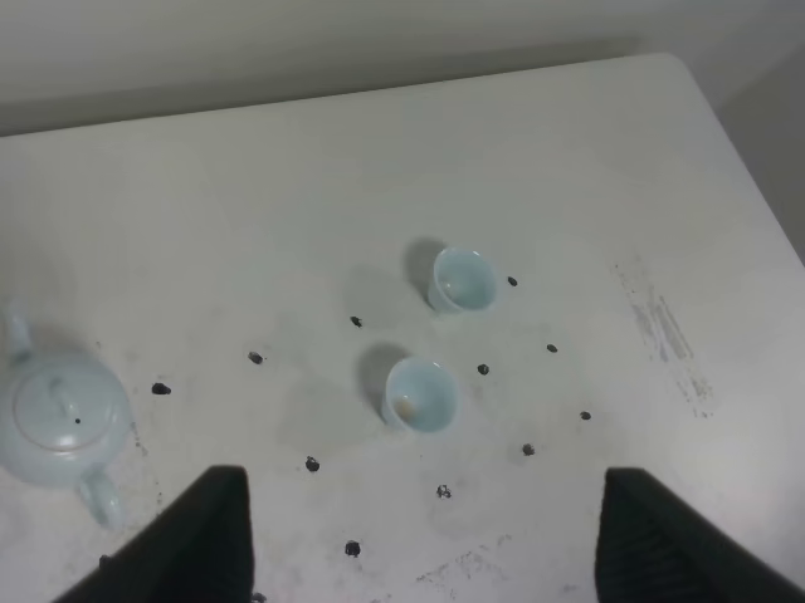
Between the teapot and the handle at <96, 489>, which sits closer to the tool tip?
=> teapot
